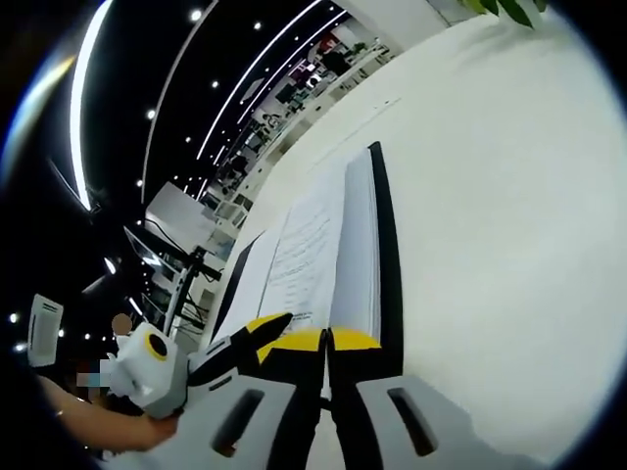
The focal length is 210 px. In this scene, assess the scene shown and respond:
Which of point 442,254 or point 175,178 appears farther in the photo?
point 175,178

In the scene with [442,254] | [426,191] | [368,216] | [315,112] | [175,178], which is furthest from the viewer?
[175,178]

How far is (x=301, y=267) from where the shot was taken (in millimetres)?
239

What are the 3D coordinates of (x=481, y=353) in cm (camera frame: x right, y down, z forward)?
(8.1, 5.7, 6.9)

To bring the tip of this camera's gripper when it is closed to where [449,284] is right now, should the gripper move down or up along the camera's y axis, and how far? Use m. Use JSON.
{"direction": "up", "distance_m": 0.035}

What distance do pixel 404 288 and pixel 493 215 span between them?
0.080 metres

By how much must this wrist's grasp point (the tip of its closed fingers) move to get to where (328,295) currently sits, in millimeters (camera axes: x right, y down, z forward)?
(2, -14, 50)

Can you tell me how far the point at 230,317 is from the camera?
35.9cm

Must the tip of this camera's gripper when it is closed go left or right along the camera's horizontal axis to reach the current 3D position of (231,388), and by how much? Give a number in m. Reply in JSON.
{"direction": "left", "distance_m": 0.034}

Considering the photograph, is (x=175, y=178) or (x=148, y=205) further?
(x=175, y=178)

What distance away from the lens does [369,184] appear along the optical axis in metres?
0.220

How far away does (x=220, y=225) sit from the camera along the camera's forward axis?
3351 mm

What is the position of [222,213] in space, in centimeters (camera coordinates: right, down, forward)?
(-166.7, -44.8, 319.9)

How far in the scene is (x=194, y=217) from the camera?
4089 millimetres

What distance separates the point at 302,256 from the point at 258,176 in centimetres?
262.0

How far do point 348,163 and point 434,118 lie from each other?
14.9 centimetres

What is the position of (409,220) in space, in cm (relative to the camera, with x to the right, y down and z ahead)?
(7.2, -1.6, 15.7)

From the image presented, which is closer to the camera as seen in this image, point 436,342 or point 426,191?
point 436,342

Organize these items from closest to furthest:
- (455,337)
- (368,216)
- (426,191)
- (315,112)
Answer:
(455,337) → (426,191) → (368,216) → (315,112)

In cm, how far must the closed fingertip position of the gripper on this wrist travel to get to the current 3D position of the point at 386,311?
4.2

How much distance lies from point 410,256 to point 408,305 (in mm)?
37

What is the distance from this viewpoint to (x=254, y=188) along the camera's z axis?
2.725 meters

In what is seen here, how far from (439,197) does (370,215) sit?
0.068 metres

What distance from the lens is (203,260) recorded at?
69.0 cm

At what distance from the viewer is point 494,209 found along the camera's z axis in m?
0.100

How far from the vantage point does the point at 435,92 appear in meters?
0.222

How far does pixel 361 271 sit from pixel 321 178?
0.242m
